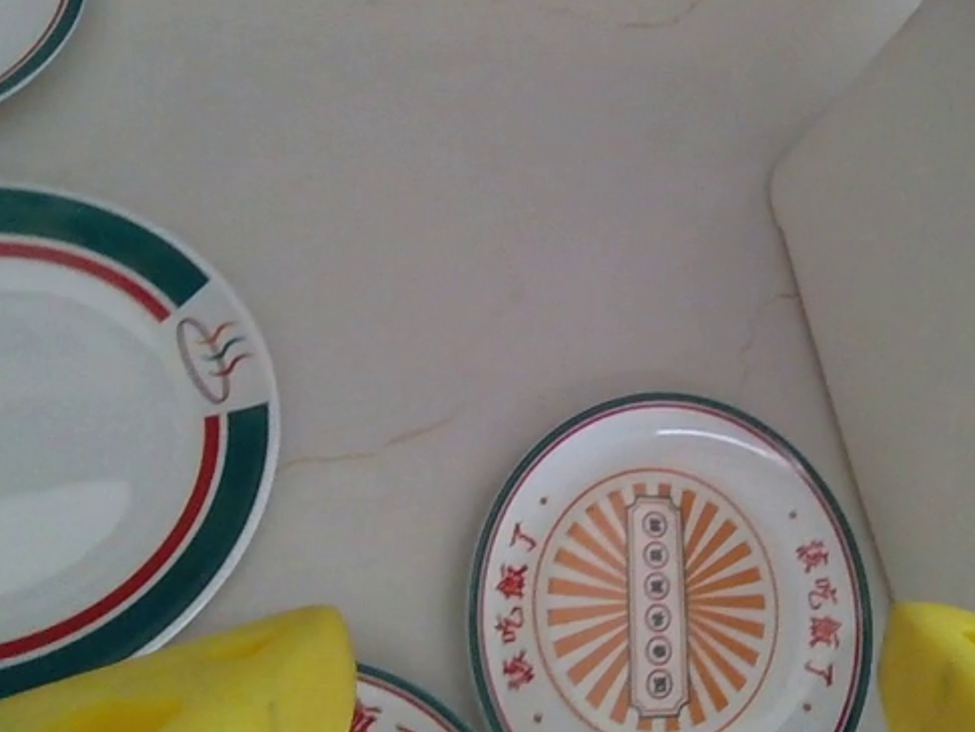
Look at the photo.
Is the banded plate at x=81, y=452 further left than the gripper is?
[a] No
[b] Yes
b

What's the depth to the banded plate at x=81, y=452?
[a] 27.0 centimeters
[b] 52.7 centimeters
a

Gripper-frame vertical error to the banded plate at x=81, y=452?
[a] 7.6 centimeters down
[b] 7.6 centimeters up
a

